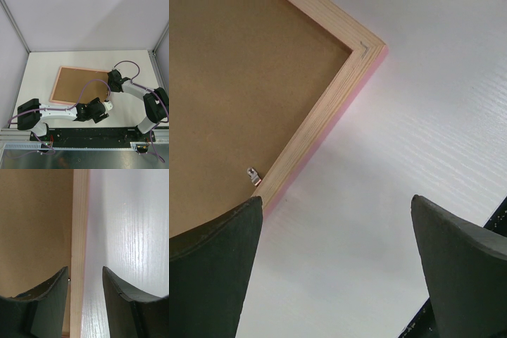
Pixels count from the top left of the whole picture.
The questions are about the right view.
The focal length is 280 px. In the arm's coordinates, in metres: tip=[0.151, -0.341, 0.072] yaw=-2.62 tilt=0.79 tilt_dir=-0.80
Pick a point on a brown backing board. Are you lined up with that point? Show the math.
Brown backing board: pixel (197, 91)
Going straight down, the gripper lands at: (358, 184)
Gap right in the picture ≈ -0.133 m
Gap up in the picture ≈ 0.075 m
Picture right, in the arm's axes = (cos(yaw), sin(yaw)) = (cos(-2.62), sin(-2.62)) = (-0.867, -0.498)
Picture up, in the arm's axes = (-sin(yaw), cos(yaw)) = (0.498, -0.867)
Move = gap right · picture right + gap up · picture up = -0.133 · (-0.867, -0.498) + 0.075 · (0.498, -0.867) = (0.153, 0.001) m
New position = tip + move = (0.151, -0.341) + (0.153, 0.001) = (0.304, -0.340) m
Distance to move = √(0.153² + 0.001²) = 0.153 m
Lined up (within 0.02 m)? 0.153 ≥ 0.02, so no
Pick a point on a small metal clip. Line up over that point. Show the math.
Small metal clip: pixel (253, 173)
Going straight down, the gripper lands at: (358, 184)
Gap right in the picture ≈ -0.084 m
Gap up in the picture ≈ 0.008 m
Picture right, in the arm's axes = (cos(yaw), sin(yaw)) = (cos(-2.62), sin(-2.62)) = (-0.867, -0.498)
Picture up, in the arm's axes = (-sin(yaw), cos(yaw)) = (0.498, -0.867)
Move = gap right · picture right + gap up · picture up = -0.084 · (-0.867, -0.498) + 0.008 · (0.498, -0.867) = (0.077, 0.035) m
New position = tip + move = (0.151, -0.341) + (0.077, 0.035) = (0.228, -0.306) m
Distance to move = √(0.077² + 0.035²) = 0.085 m
Lined up to begin with (within 0.02 m)? 0.085 ≥ 0.02, so no
